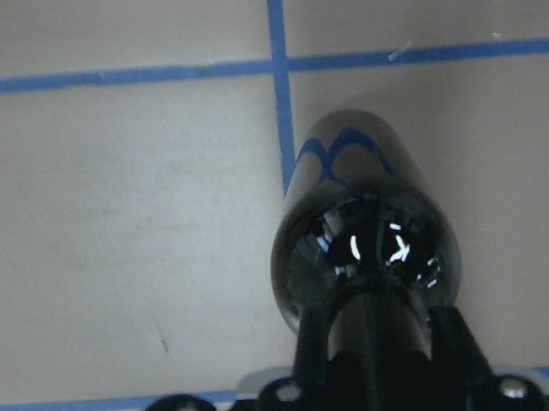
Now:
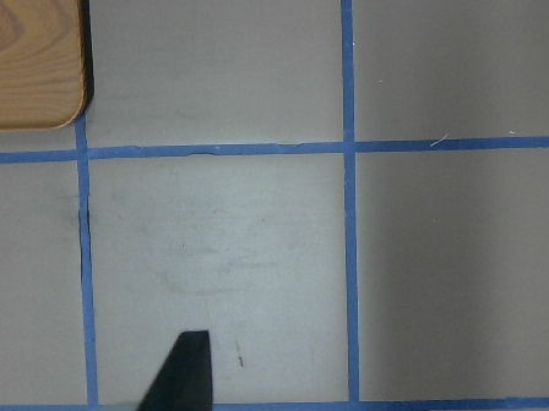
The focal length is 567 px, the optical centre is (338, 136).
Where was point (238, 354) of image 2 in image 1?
[160, 336]
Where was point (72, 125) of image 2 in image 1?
out of view
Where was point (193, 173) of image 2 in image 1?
[75, 112]
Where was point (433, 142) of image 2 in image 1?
[391, 53]
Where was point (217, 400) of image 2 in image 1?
[139, 393]
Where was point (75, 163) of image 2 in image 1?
out of view
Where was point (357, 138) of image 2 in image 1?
[289, 54]
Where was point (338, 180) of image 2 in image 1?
[269, 111]
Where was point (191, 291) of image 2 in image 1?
[91, 264]
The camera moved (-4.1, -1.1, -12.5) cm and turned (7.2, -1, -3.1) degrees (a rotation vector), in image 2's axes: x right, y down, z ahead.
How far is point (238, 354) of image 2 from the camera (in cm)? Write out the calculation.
In image 1: (160, 336)
Lens distortion: small
With the camera's turn undone = (160, 336) rotated by (-7.2, 1, 3.1) degrees = (149, 408)
Shift in x = 149 − 238 = -89 px
Pixels from centre = 149 − 338 = -189 px
Depth = (focal length × move right − pixels from centre × move ahead) / shift = (567 × (-4.1) − (-189) × (-12.5)) / (-89) = (-2324.7 − 2362.5) / (-89) = -4687.2 / (-89) = 52.7 cm
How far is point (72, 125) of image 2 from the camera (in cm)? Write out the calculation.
In image 1: out of view, so can't triangulate
Estimated depth ≈ 51.2 cm
